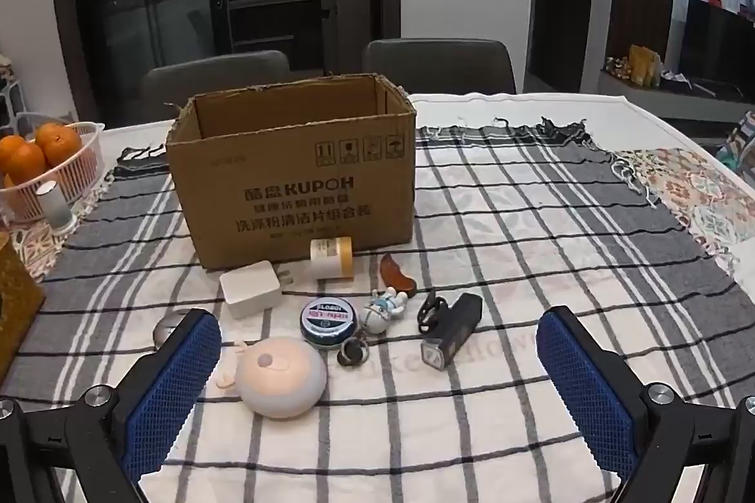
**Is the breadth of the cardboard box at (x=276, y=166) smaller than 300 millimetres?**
Yes.

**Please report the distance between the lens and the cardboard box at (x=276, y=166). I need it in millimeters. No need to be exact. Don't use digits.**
Three hundred forty-four millimetres.

